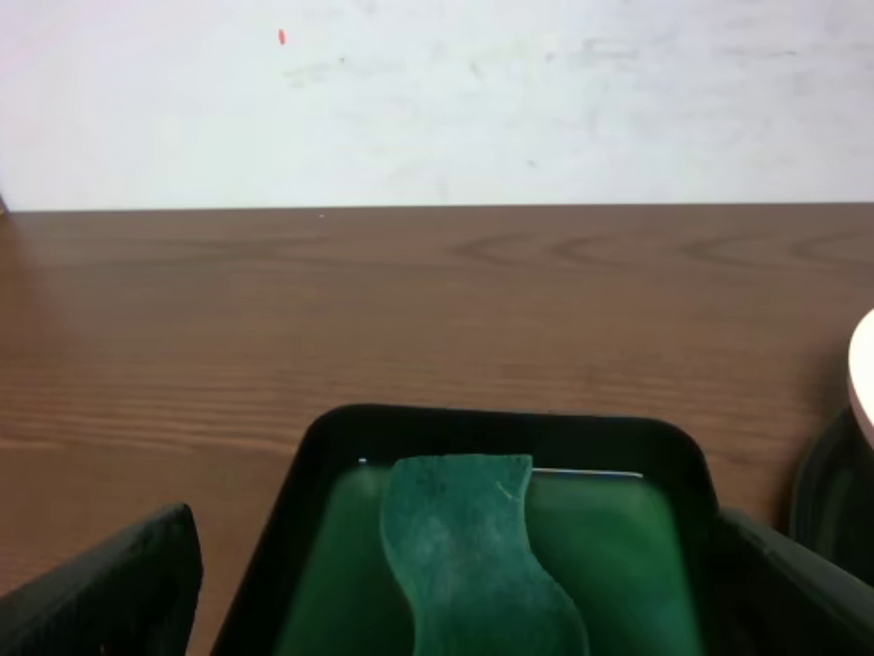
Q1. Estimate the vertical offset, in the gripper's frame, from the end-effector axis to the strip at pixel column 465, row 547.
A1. 0.115 meters down

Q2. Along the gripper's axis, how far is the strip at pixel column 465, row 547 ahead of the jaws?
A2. 0.108 meters

